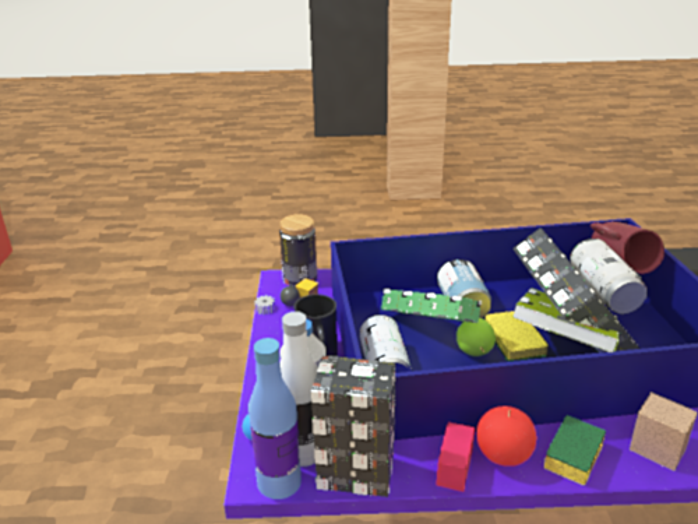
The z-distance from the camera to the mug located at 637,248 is 1237 millimetres.
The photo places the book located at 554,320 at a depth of 1015 millimetres.
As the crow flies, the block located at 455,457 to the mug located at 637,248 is 602 millimetres.
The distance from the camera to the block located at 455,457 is 885 millimetres.
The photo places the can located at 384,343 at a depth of 1061 millimetres.
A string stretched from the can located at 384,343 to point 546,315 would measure 254 millimetres.
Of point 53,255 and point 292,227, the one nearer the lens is point 292,227.
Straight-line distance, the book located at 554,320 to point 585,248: 215 millimetres.
